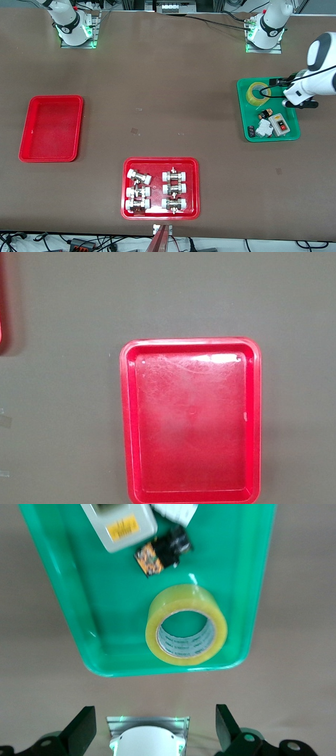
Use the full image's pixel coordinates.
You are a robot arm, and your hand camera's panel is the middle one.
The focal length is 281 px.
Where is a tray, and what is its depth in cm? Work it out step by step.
Location: (190, 423)
Opposite edges: (123, 424), (260, 421)
Apparent size = sqrt((260 - 123)^2 + (424 - 421)^2) = 137 px
Real size: about 26.6 cm
Depth = focal length * real size / apparent size = 281 * 26.6 / 137 = 54.6 cm
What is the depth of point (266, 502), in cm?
59.4
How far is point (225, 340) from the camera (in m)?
0.53
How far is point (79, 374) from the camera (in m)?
0.56
